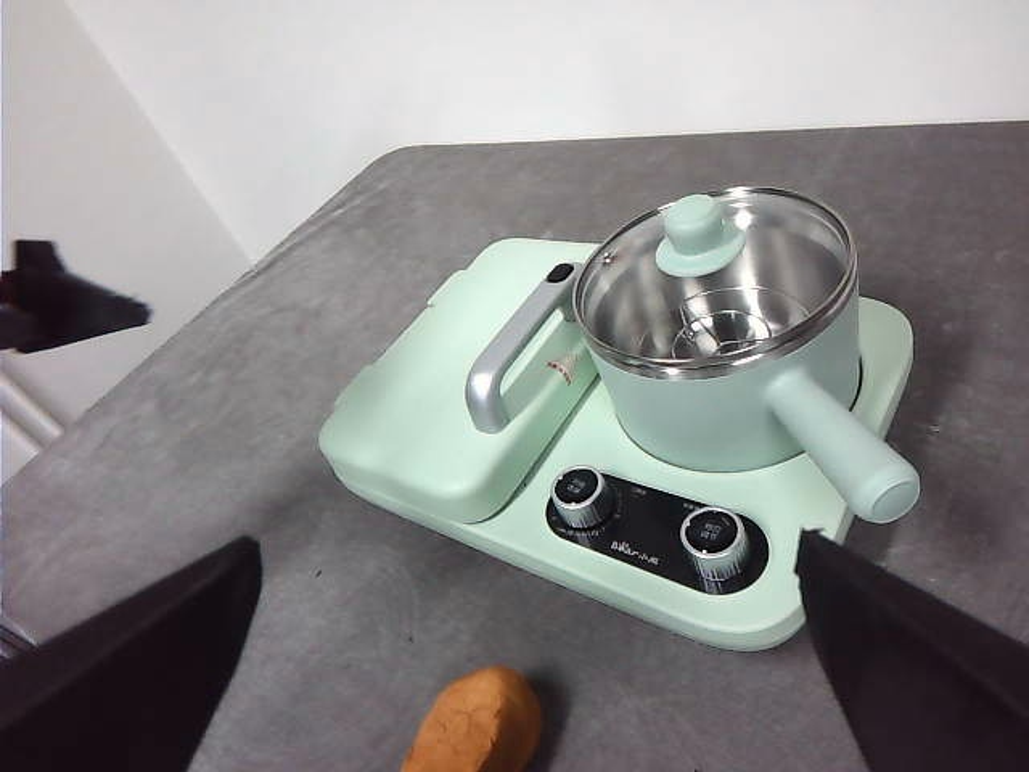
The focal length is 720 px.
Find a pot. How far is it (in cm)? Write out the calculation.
Location: (713, 309)
Edges: (686, 467), (750, 188)
Span in pixels = √((750 - 686)² + (467 - 188)²) = 286 px
Physical span ≈ 17.1 cm
Depth = focal length × physical span / span in pixels = 720 × 17.1 / 286 = 43.0 cm
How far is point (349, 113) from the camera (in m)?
1.135
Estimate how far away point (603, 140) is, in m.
0.906
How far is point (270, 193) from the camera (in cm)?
142.9
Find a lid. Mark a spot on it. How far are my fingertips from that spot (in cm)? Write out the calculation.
Where the fingertips would meet: pixel (533, 557), depth ≈ 12.3 cm
Lid: pixel (724, 280), depth ≈ 41.8 cm
Ahead = object depth - fingertip depth = 41.8 - 12.3 = 29.5 cm
Right of the fingertips ≈ 11.2 cm
Down from the fingertips ≈ -8.9 cm
Total distance = √(ahead² + right² + down²) = √(29.5² + 11.2² + (-8.9)²) = 32.8 cm
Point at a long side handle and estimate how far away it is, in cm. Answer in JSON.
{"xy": [487, 410], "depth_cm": 45.5}
